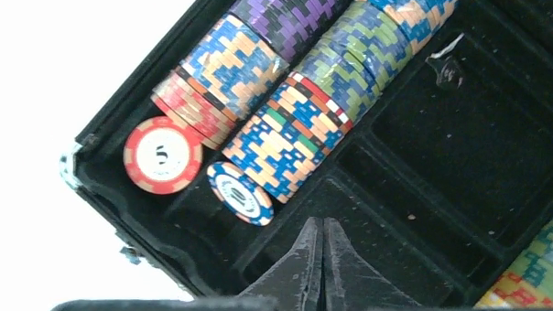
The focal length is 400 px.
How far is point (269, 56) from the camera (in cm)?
18.2
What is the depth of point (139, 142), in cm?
20.1
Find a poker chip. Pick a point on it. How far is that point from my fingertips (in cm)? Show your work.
Where the fingertips would meet: at (323, 225), depth ≈ 14.9 cm
Poker chip: at (163, 150), depth ≈ 20.1 cm
Forward = object depth - fingertip depth = 20.1 - 14.9 = 5.2 cm
Right of the fingertips ≈ -8.2 cm
Down from the fingertips ≈ -3.2 cm
Straight-line distance = sqrt(forward^2 + right^2 + down^2) = sqrt(5.2^2 + (-8.2)^2 + (-3.2)^2) = 10.2 cm
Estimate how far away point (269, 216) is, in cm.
18.9
